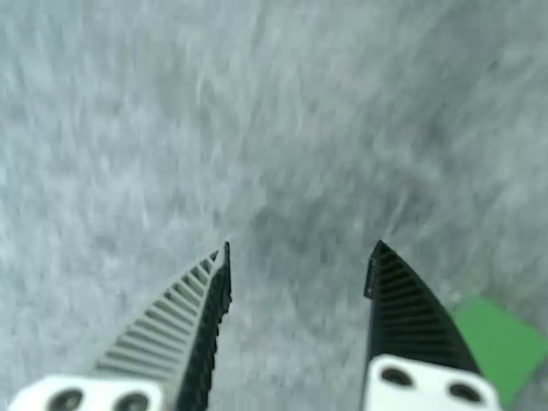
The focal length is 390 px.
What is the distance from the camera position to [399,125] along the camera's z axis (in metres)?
0.132

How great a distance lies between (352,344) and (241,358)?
1.64 inches

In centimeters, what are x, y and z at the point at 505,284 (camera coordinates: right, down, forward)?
(8.5, 2.8, 14.2)

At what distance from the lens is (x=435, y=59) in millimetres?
128

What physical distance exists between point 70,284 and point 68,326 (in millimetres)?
16

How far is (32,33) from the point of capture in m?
0.127

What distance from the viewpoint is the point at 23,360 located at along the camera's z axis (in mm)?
145

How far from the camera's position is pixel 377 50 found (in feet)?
0.417

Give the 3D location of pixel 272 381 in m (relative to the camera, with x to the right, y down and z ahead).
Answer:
(0.000, 0.066, 0.147)

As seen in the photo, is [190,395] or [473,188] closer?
[190,395]

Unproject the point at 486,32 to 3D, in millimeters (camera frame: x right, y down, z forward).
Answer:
(70, -57, 127)

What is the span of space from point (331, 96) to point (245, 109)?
0.029 metres

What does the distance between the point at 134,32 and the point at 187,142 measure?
0.127 feet

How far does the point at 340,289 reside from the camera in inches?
5.57

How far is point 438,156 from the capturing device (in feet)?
0.438

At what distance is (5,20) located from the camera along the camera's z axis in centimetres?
12.6

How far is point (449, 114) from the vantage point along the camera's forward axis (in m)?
0.131

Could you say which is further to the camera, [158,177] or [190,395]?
[158,177]

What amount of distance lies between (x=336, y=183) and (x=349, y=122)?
0.83 inches

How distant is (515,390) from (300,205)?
0.327 feet

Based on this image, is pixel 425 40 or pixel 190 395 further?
pixel 425 40
